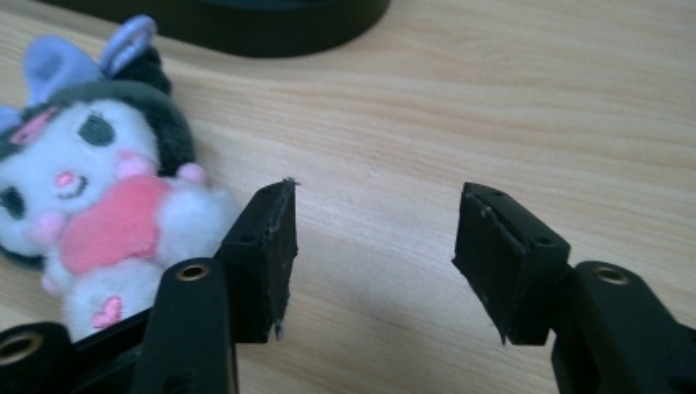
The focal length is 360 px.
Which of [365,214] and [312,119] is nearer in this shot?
[365,214]

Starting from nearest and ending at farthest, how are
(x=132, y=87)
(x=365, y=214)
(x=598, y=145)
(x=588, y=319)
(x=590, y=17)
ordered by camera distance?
(x=588, y=319)
(x=132, y=87)
(x=365, y=214)
(x=598, y=145)
(x=590, y=17)

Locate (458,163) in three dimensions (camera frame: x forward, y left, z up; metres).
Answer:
(0.167, -0.052, 0.016)

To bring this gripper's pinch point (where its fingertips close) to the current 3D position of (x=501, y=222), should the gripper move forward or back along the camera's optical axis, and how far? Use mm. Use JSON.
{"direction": "back", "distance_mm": 31}

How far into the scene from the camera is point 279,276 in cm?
8.2

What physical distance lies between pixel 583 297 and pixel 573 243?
10.0cm

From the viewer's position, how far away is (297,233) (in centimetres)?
14.7

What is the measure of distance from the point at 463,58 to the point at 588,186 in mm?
96

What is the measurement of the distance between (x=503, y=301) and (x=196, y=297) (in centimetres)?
6.3

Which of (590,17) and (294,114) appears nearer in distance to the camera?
(294,114)

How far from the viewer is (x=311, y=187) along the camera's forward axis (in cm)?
15.8

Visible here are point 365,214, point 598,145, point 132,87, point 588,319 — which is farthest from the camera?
point 598,145

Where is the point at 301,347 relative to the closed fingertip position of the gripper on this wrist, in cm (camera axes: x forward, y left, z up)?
(1.3, 2.5, -4.7)

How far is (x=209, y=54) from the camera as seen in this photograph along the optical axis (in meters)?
0.198

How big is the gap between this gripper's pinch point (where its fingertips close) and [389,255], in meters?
0.036

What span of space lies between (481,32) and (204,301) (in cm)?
22.2

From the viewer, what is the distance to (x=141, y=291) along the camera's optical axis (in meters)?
0.081

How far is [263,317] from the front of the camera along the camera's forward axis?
7.4 cm

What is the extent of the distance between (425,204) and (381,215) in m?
0.020

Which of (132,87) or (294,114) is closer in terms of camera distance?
(132,87)

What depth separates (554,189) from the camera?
6.35 inches

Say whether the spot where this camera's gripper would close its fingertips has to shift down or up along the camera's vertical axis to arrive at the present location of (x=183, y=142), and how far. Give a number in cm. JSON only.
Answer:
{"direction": "up", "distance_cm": 2.6}

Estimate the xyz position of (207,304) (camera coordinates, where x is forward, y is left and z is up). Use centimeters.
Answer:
(5.9, 2.3, -1.8)

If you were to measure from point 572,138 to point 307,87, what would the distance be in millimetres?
136

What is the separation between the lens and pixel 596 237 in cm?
15.0

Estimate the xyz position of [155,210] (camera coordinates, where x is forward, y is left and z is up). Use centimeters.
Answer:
(9.7, 5.3, -0.4)

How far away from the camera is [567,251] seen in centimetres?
6.9
